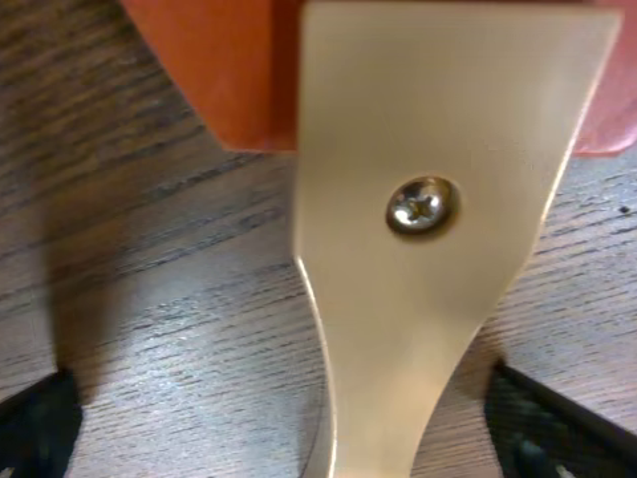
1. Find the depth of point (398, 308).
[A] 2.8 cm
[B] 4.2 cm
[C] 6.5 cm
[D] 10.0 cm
[C] 6.5 cm
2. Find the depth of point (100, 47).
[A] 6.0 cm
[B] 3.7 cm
[A] 6.0 cm
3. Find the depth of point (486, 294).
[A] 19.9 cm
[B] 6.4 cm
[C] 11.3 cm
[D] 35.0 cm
[B] 6.4 cm
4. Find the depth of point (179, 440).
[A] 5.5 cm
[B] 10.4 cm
[B] 10.4 cm
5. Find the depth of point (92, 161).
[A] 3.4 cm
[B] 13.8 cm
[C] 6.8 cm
[C] 6.8 cm
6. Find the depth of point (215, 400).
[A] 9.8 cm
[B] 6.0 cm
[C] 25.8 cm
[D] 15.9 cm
[A] 9.8 cm
